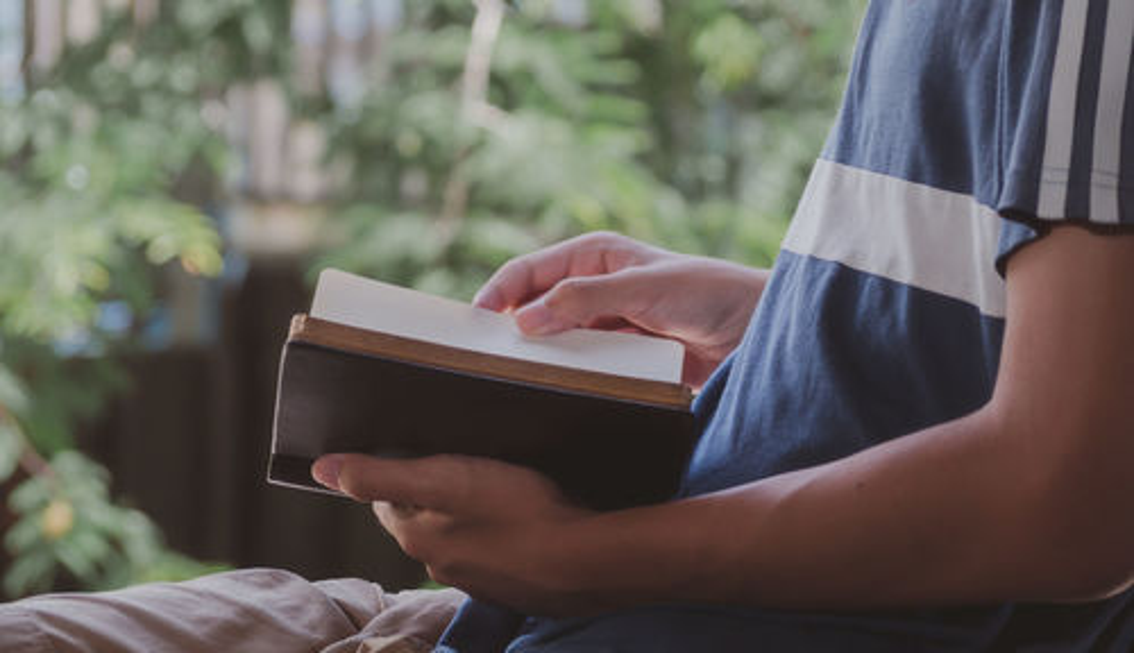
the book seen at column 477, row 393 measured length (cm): 21
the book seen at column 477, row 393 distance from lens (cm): 115
